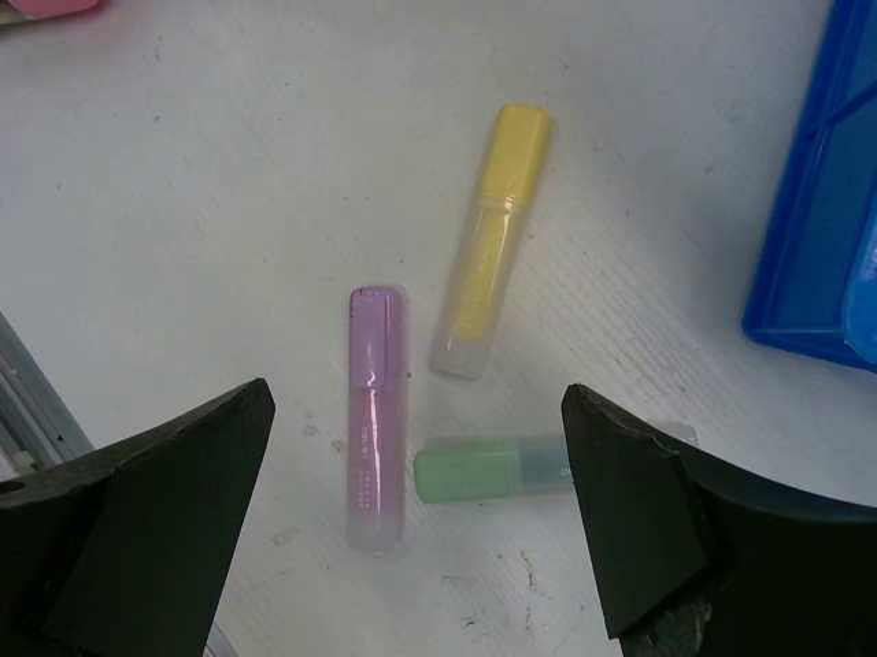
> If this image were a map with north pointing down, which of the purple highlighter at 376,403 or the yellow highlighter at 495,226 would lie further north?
the purple highlighter
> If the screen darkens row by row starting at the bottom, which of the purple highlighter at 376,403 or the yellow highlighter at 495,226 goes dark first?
the purple highlighter
